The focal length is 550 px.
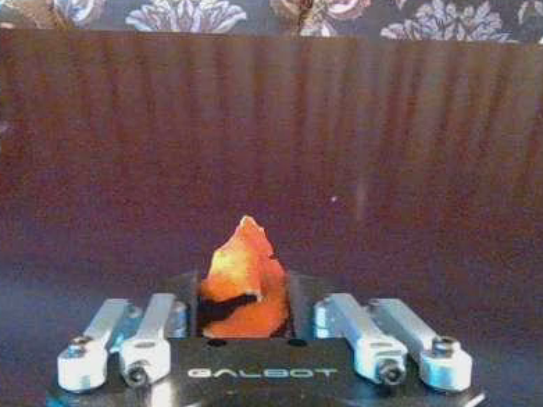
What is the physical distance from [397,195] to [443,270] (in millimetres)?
53

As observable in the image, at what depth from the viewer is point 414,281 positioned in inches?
9.31

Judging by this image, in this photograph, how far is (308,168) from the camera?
0.30 meters

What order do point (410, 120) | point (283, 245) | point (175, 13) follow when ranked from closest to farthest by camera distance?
point (283, 245)
point (410, 120)
point (175, 13)

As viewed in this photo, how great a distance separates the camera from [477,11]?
123.6 cm

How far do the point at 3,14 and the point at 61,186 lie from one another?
1260mm

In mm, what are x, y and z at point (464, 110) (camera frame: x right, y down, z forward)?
(121, -59, 352)

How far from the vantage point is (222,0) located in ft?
4.42

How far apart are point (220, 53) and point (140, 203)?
0.20 meters

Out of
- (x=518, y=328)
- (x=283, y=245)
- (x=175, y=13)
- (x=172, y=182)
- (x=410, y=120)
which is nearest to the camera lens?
(x=518, y=328)

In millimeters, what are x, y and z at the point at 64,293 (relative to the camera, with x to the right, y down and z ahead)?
(-89, 39, 229)

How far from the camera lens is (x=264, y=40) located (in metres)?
0.45

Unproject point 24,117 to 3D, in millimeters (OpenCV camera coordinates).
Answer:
(-168, -59, 352)

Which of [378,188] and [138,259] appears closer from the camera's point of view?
[138,259]

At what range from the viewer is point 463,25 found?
1.25 metres

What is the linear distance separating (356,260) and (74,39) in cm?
35.7

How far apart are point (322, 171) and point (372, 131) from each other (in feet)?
0.18

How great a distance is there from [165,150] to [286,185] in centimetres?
7.9

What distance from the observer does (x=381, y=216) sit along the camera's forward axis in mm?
270

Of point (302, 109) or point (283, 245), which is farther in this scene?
point (302, 109)

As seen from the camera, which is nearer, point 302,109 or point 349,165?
point 349,165

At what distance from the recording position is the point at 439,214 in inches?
10.67

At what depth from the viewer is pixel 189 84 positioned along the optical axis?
1.279 feet
